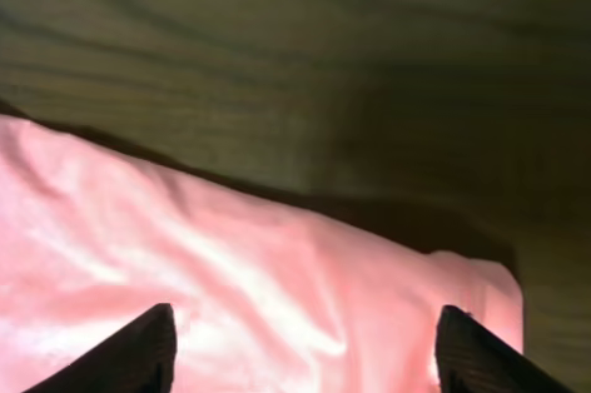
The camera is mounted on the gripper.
<question>Compute the depth of the pink cloth seen at (69, 234) in camera coordinates. Tell me briefly.</question>
<answer>Around 0.180 metres.</answer>
<question>I'm aiming for the pink cloth seen at (69, 234): left or right from here? Answer in a sentence.</question>
<answer>Pretty sure it's left.</answer>
